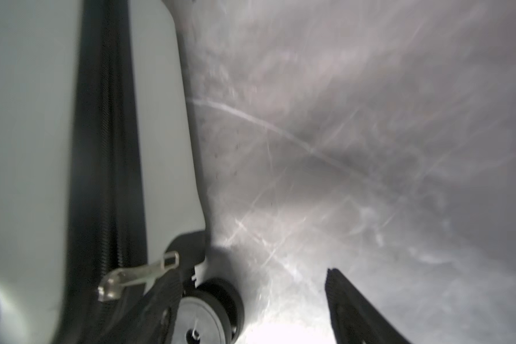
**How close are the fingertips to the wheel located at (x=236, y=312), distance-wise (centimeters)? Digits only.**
10.4

